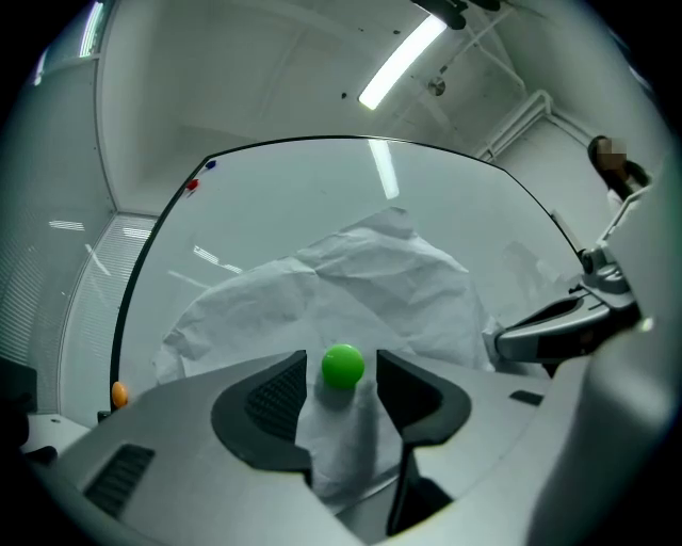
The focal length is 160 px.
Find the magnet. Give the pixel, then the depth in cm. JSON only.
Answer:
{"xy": [341, 364], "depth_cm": 9.8}

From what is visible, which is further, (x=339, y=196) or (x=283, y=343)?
(x=339, y=196)

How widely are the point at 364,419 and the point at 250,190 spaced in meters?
0.308

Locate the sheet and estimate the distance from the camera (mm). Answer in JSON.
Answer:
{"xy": [384, 278], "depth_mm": 146}

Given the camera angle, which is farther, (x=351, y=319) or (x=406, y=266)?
(x=406, y=266)

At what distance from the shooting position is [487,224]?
0.700 ft

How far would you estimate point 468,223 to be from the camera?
20.6cm

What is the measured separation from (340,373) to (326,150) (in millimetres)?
398

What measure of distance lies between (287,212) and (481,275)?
0.819 feet

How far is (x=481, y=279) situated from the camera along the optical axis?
0.505ft

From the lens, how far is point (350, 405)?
94mm

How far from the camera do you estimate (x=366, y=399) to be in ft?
0.316

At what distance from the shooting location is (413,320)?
0.127m

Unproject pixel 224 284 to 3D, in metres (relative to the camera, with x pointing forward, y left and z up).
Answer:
(0.135, 0.112, -0.010)

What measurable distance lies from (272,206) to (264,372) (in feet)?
0.638

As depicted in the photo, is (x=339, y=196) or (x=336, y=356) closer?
(x=336, y=356)

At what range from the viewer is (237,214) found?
0.610 feet

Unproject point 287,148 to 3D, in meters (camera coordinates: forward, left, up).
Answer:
(0.312, 0.126, 0.292)

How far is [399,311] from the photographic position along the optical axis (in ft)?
0.428
